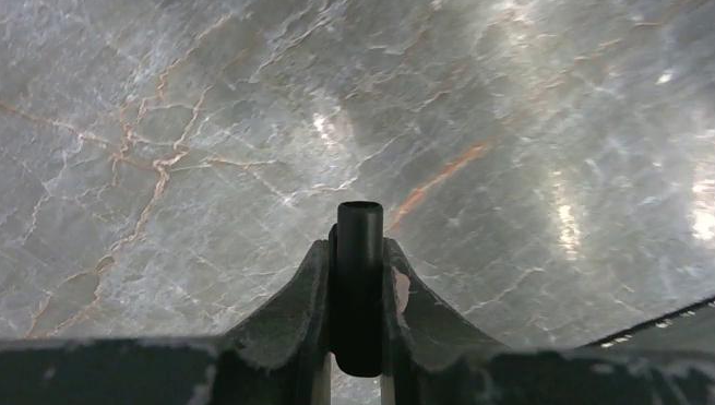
<question>Any idea how far the spot at pixel (606, 317) is from the spot at pixel (166, 209)?
(A) 25.0 cm
(B) 15.6 cm</question>
<answer>A</answer>
<question>Which of the spot at pixel (102, 42) and the spot at pixel (98, 267) is at the front, depth-wise?
(A) the spot at pixel (98, 267)
(B) the spot at pixel (102, 42)</question>
<answer>B</answer>
<question>How far is the spot at pixel (245, 282) from me, looking through this camera?
(A) 34.3 cm
(B) 23.0 cm</question>
<answer>B</answer>
<question>Any idea how far the spot at pixel (102, 42) is from the spot at pixel (98, 267)?
(A) 5.0 cm
(B) 7.2 cm
(C) 10.4 cm</question>
<answer>C</answer>
